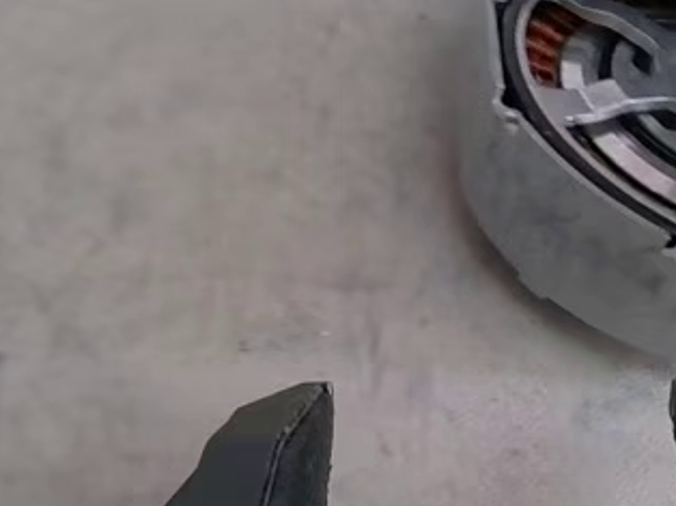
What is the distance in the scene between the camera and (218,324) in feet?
0.425

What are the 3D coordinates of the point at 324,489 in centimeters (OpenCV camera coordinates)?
(-0.2, 3.0, 10.5)

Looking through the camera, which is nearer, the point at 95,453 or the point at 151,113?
the point at 95,453

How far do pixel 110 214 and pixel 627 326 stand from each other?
0.280 ft

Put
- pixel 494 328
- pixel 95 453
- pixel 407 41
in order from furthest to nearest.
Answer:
pixel 407 41
pixel 494 328
pixel 95 453

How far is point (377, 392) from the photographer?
127mm

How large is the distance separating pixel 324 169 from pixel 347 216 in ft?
0.039

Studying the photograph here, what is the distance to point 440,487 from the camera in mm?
117

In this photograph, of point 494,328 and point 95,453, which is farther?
point 494,328

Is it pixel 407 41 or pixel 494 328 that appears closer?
pixel 494 328

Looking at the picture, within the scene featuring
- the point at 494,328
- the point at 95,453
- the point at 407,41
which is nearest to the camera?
the point at 95,453

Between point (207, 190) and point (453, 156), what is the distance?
0.156ft

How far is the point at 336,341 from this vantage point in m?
0.132

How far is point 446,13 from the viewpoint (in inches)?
7.71

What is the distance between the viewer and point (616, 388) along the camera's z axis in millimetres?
134

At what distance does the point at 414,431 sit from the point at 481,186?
45 mm

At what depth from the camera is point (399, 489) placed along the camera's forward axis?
0.116m

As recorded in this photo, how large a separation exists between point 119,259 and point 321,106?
5.3 centimetres

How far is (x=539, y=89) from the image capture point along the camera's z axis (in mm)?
140

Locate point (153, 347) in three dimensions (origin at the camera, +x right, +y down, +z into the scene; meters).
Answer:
(-0.027, 0.014, 0.125)

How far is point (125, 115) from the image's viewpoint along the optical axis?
15.8 cm

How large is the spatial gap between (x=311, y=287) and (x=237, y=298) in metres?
0.012

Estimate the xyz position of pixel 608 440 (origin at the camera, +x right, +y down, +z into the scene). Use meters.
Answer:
(0.042, 0.029, 0.126)
